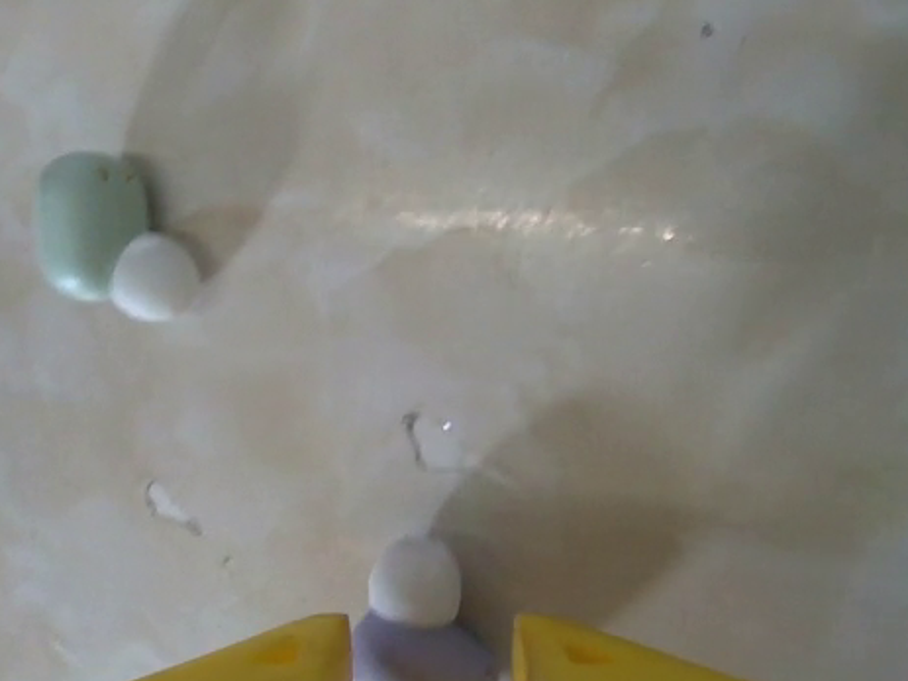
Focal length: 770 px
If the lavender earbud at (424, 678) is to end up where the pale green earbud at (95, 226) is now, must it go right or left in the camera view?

left

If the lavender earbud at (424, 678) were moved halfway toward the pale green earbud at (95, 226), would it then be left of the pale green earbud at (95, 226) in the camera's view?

no

